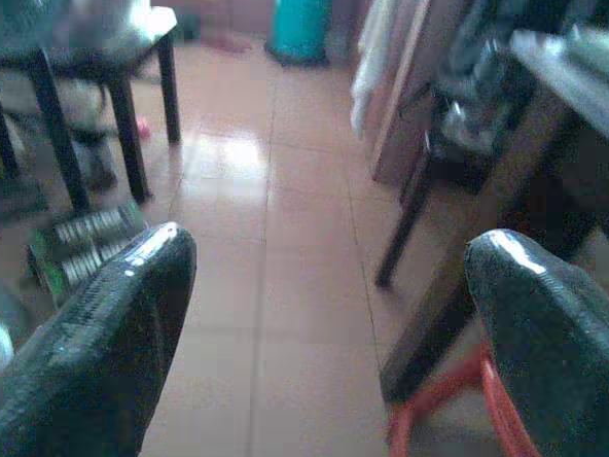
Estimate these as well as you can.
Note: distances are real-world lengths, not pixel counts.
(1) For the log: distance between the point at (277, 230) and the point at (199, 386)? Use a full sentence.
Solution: The Euclidean distance from the point at (277, 230) to the point at (199, 386) measures 18.8 inches.
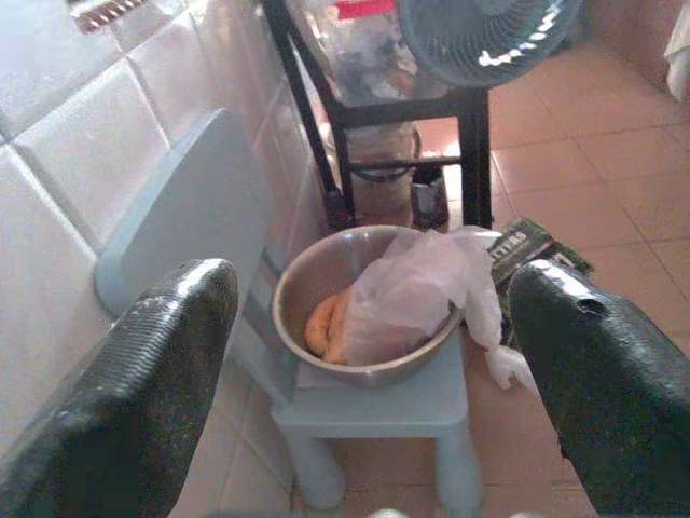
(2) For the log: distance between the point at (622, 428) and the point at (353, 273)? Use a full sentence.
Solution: The Euclidean distance from the point at (622, 428) to the point at (353, 273) measures 26.7 inches.
